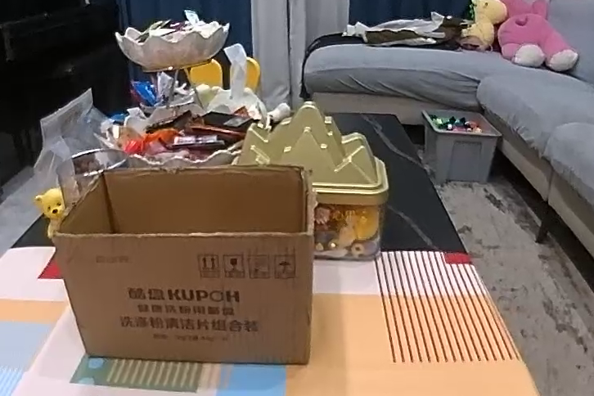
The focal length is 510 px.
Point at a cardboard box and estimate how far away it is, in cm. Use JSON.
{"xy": [175, 263], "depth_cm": 43.0}
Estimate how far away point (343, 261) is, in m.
0.662
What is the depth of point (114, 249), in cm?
42.6
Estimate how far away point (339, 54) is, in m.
2.086
